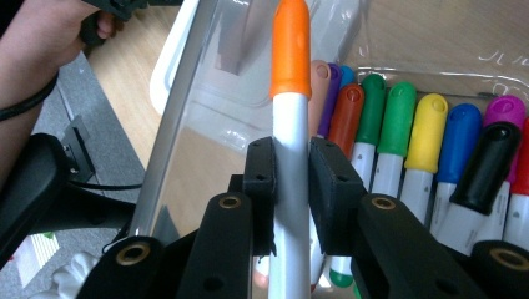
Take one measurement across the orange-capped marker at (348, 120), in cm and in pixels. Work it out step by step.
Physical size ≈ 1.7 cm
Edges: (332, 116), (359, 123)
Apparent size = √((359 - 332)² + (123 - 116)²) = 28 px
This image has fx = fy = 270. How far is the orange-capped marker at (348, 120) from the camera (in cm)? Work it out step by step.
Distance = focal length · physical size / apparent size = 270 · 1.7 / 28 = 16.4 cm
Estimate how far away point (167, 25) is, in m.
0.29
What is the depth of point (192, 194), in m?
0.24
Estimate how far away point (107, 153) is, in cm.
124.6
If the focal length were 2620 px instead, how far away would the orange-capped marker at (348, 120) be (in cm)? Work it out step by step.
Distance = focal length · physical size / apparent size = 2620 · 1.7 / 28 = 159.1 cm
